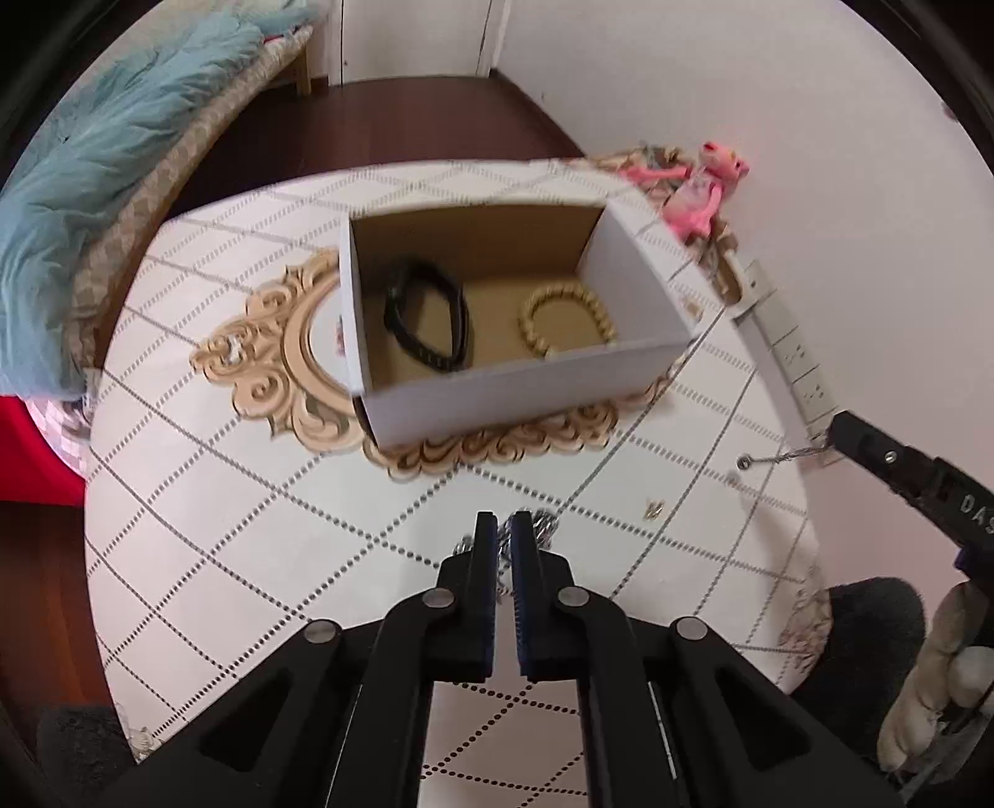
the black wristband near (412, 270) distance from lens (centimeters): 22.9
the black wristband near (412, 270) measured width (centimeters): 5.3
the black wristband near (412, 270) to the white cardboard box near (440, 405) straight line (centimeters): 11.1
